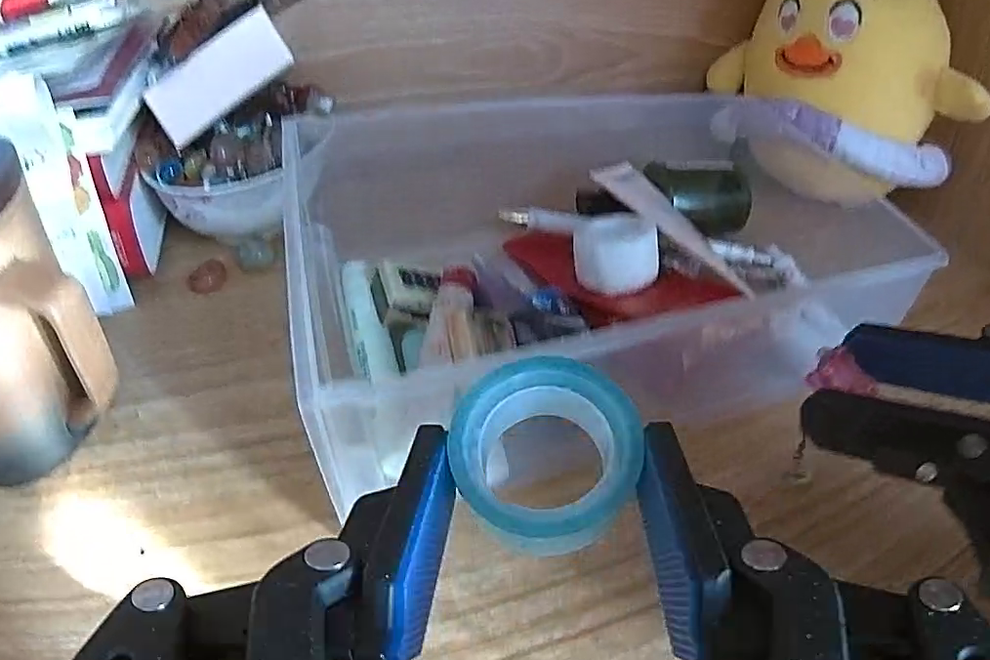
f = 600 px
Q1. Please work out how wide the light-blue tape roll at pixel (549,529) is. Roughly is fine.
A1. 4 centimeters

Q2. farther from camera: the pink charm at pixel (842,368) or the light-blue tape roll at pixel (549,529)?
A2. The pink charm

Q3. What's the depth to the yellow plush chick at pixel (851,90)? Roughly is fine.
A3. 31 centimeters

